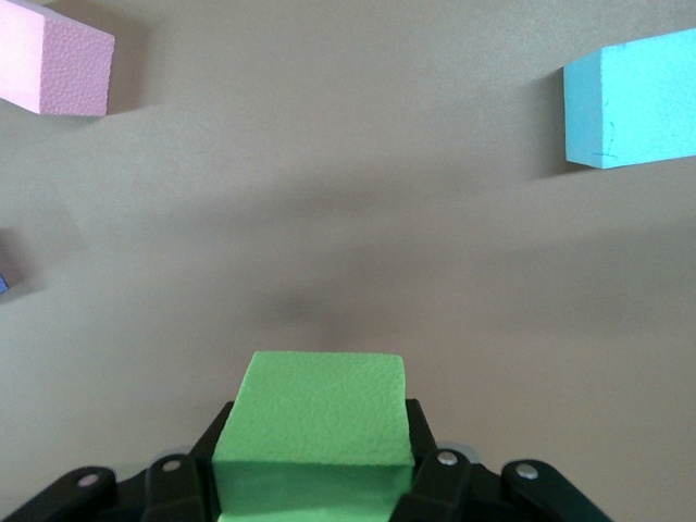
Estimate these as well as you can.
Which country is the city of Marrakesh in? Morocco
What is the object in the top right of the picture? A light blue block
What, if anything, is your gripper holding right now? My gripper is holding a green block.
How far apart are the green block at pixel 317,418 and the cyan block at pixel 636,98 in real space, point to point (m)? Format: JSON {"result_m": 0.212}
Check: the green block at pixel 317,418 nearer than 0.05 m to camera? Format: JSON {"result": false}
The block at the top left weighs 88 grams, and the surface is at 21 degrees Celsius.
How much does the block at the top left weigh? 88 grams
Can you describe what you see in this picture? A black gripper holds a green block above a plain grey surface, with a pink block at the top left, a light blue block at the top right and a bit of something blue at the left edge.
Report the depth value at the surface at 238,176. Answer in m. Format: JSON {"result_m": 0.324}
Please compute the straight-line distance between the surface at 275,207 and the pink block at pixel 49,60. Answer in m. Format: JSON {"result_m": 0.172}
